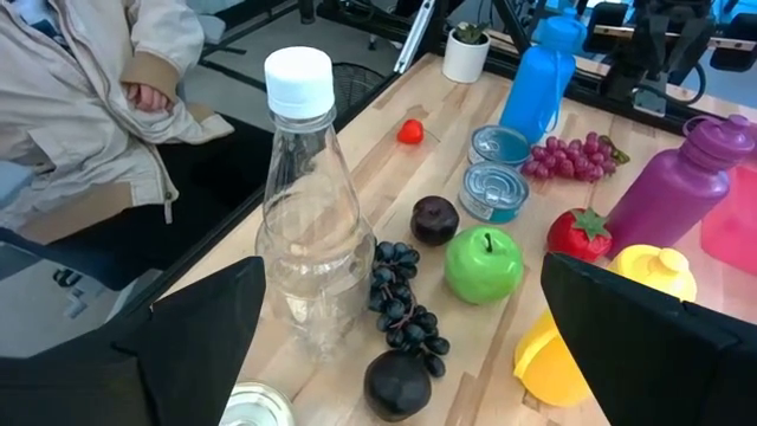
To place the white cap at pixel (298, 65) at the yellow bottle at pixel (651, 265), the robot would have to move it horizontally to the right in the image.
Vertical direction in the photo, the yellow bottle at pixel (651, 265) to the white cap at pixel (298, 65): up.
